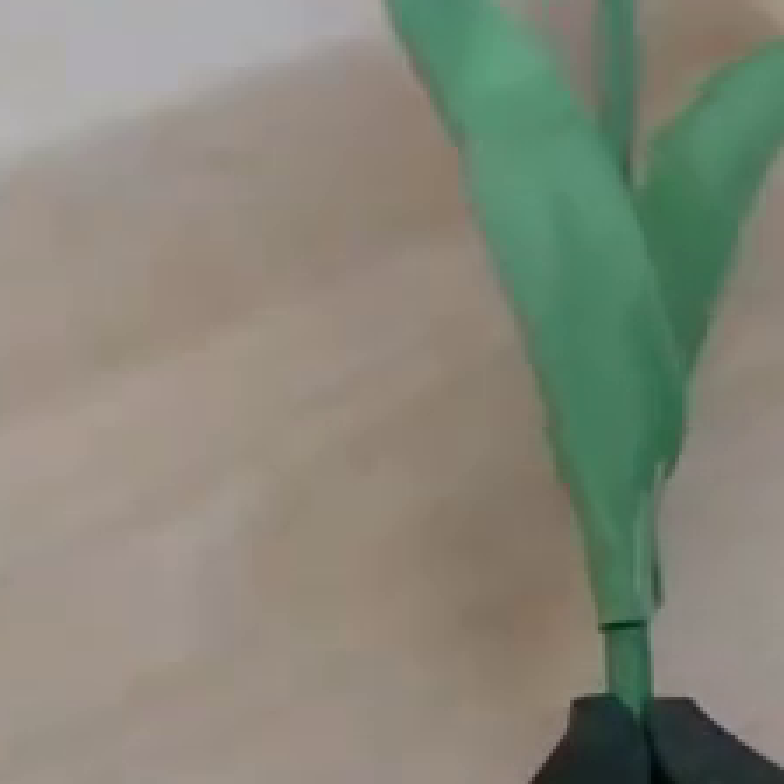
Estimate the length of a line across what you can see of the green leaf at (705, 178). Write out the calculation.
Real span: about 1.6 cm
Edges: (651, 153), (755, 202)
Apparent span = sqrt((755 - 651)^2 + (202 - 153)^2) = 115 px
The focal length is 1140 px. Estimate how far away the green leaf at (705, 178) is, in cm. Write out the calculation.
Distance = focal length * real span / apparent span = 1140 * 1.6 / 115 = 15.9 cm
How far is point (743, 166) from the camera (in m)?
0.158
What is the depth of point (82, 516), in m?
0.151
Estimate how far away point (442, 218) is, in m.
0.182
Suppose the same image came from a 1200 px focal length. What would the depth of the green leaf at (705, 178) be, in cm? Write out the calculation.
Distance = focal length * real span / apparent span = 1200 * 1.6 / 115 = 16.7 cm
